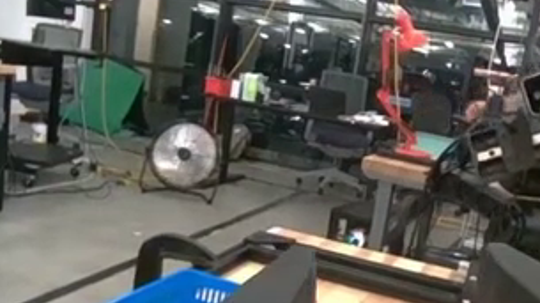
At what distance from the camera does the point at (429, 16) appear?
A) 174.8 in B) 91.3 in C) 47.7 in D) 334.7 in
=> A) 174.8 in
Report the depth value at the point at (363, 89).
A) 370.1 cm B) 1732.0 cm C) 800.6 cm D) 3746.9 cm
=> A) 370.1 cm
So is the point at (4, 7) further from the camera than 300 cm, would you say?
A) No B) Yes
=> B) Yes
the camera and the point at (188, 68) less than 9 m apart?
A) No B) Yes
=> B) Yes
